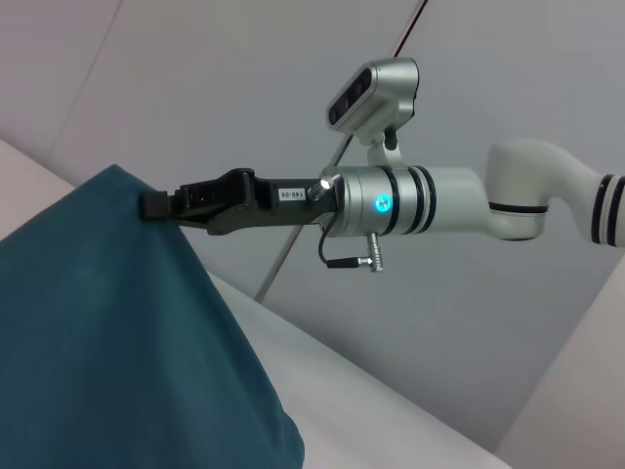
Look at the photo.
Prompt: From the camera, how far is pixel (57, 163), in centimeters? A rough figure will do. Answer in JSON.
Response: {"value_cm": 89}

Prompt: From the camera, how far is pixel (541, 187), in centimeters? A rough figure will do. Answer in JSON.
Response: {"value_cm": 48}

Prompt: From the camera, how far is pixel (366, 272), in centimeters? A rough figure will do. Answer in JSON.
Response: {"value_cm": 79}

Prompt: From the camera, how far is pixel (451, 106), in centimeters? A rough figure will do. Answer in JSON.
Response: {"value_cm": 74}

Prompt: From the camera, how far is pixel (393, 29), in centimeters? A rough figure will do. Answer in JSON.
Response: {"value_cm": 76}

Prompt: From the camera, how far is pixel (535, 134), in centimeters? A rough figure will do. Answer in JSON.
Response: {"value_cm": 72}

